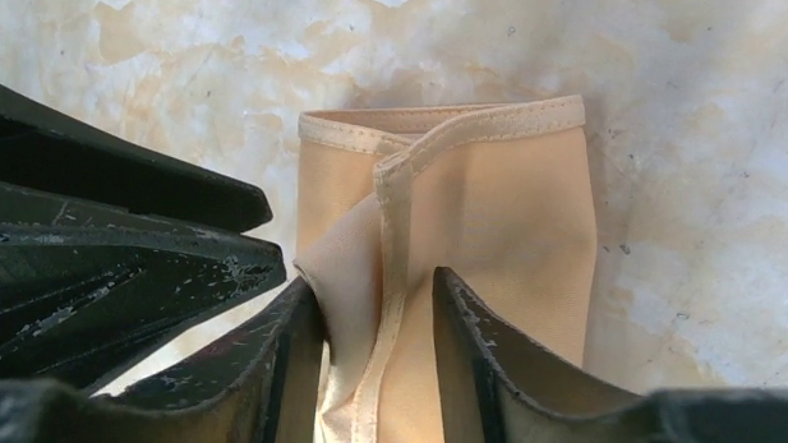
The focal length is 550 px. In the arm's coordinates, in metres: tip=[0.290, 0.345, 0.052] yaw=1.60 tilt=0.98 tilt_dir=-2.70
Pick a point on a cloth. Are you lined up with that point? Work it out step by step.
Cloth: pixel (443, 187)
Where the gripper would land if lowered vertically: (379, 280)
Offset right in the image ≈ 0.014 m
Offset up in the image ≈ 0.025 m
Image right, in the arm's axes = (cos(yaw), sin(yaw)) = (cos(1.60), sin(1.60)) = (-0.029, 1.000)
Image up, in the arm's axes = (-sin(yaw), cos(yaw)) = (-1.000, -0.029)
Move = offset right × image right + offset up × image up = 0.014 × (-0.029, 1.000) + 0.025 × (-1.000, -0.029) = (-0.025, 0.013) m
Target = tip + move = (0.290, 0.345) + (-0.025, 0.013) = (0.265, 0.358) m
Distance to move = √((-0.025)² + 0.013²) = 0.028 m
Lined up (within 0.02 m)? 0.028 ≥ 0.02, so no
